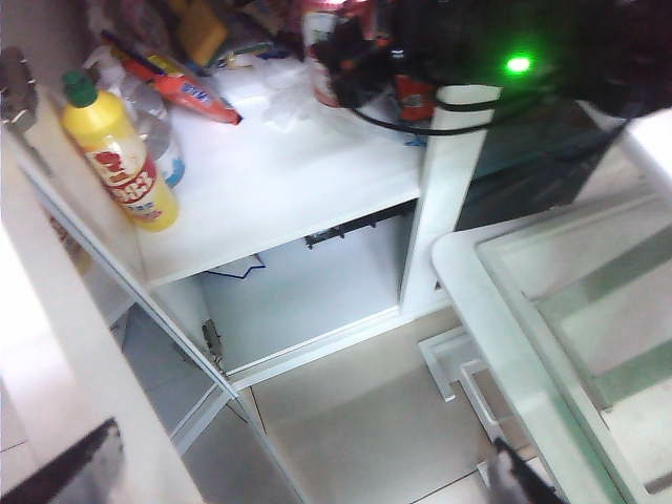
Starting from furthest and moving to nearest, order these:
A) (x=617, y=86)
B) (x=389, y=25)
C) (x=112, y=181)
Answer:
1. (x=112, y=181)
2. (x=389, y=25)
3. (x=617, y=86)

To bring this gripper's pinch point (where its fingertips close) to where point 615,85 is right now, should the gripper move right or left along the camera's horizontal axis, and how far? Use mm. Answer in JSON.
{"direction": "right", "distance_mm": 157}

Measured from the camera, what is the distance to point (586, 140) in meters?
0.710

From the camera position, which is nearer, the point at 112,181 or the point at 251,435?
the point at 112,181

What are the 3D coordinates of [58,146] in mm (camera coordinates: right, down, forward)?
(-282, -105, 471)

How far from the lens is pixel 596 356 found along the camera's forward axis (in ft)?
2.091

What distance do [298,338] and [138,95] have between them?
0.599m

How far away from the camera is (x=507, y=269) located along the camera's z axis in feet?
2.375

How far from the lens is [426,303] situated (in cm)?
108.0

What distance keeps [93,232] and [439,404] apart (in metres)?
0.793

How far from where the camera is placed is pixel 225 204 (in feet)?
2.337

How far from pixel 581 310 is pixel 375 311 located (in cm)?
48.6

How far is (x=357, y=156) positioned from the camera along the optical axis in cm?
74.4

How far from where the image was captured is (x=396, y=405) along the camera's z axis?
3.391 feet

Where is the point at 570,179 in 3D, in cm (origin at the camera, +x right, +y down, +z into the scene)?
(37.6, -12.4, 79.7)

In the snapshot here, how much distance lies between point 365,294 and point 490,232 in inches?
15.38

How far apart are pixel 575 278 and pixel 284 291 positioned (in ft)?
2.066

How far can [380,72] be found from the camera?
14.62 inches

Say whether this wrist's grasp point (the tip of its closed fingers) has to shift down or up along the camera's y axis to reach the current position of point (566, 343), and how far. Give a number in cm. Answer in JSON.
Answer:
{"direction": "down", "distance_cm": 8.6}

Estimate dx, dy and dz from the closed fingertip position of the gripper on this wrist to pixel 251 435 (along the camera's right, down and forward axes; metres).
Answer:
(-0.188, 0.346, 0.914)

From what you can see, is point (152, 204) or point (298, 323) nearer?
point (152, 204)

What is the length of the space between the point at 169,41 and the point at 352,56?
0.588 m

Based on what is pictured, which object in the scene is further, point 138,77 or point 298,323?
point 298,323

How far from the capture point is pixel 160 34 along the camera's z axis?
776 mm

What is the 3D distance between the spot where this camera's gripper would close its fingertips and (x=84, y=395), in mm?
94

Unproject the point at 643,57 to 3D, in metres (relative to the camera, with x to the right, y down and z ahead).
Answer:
(0.152, -0.100, 0.244)

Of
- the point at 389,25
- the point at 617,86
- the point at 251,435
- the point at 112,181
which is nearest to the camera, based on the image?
the point at 617,86
